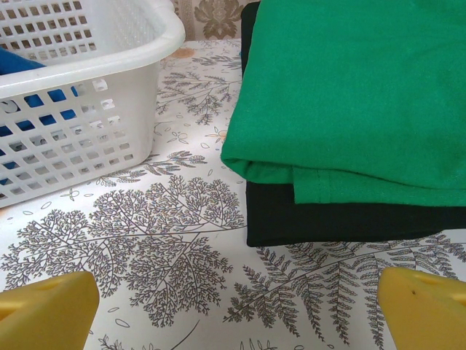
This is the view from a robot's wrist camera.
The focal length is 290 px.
The folded bright-green t-shirt seen at 349,95, relative to the gripper: left side or right side?
a: left
b: right
b: right
The folded dark t-shirt seen at 342,215, relative to the gripper: left side or right side?
a: right
b: left
a: right
The crumpled royal-blue t-shirt seen at 14,62, relative to the gripper: left side or right side?
a: right
b: left
b: left
The white lattice basket seen at 80,138, relative to the gripper: left side or right side?
a: right
b: left
b: left
If the gripper moves 30 cm in the direction it points, is it still short of the white lattice basket seen at 80,138, or not?
a: Yes
b: No
b: No
Please report the distance between the lens and the folded bright-green t-shirt seen at 349,95.
a: 35.1 cm
b: 75.6 cm
c: 16.3 cm
c: 16.3 cm
